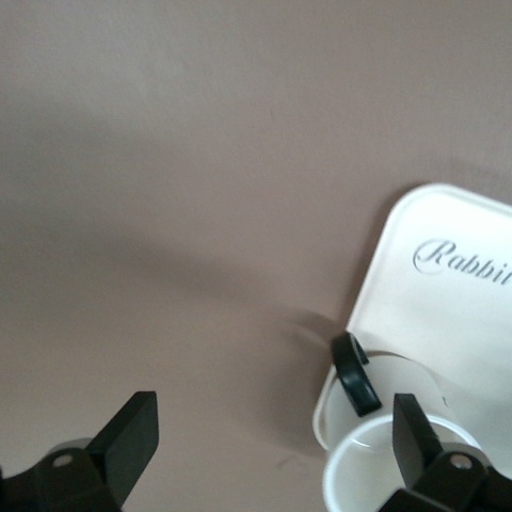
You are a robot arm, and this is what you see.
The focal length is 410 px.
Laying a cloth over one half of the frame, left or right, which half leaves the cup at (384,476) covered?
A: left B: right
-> B
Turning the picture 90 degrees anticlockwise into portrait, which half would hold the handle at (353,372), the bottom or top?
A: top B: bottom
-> A
